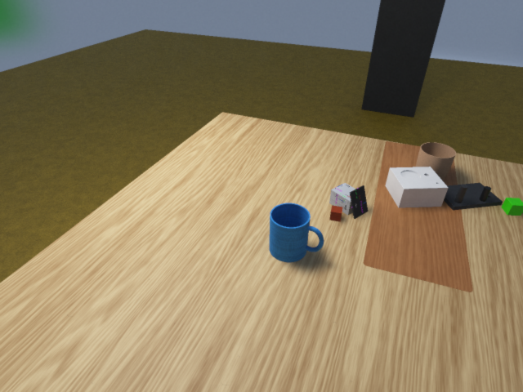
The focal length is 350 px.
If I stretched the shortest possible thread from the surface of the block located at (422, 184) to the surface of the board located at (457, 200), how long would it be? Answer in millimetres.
13
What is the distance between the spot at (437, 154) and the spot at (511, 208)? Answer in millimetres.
243
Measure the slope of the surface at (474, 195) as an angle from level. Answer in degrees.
0
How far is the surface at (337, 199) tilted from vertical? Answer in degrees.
1
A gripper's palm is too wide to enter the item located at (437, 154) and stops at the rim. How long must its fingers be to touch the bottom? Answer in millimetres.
83
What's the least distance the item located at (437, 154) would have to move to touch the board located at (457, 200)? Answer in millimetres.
26
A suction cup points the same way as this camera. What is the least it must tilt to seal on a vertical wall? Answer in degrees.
36
